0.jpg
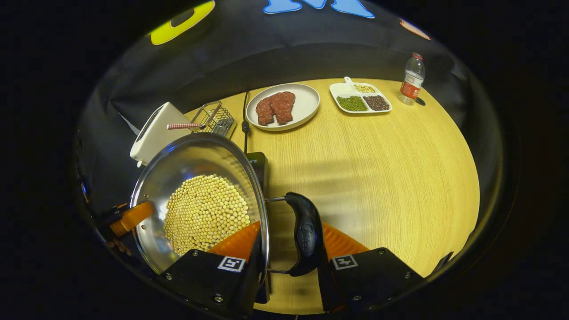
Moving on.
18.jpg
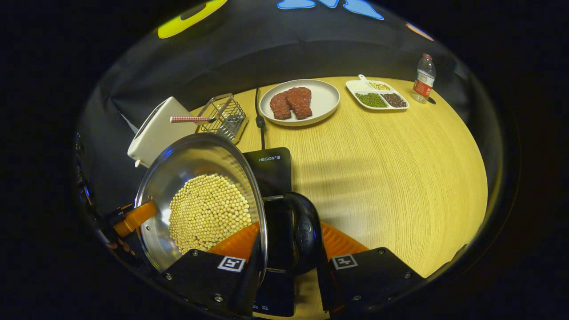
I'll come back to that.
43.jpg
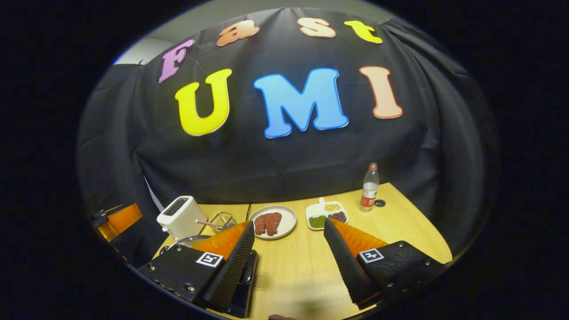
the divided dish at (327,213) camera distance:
537 millimeters.
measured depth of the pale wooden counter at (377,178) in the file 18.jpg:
215 millimeters.
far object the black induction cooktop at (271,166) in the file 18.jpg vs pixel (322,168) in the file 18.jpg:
Pixel (322,168) in the file 18.jpg.
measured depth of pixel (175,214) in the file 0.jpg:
178 millimeters.
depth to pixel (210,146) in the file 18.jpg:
170 millimeters.
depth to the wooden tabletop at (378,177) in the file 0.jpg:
237 millimeters.
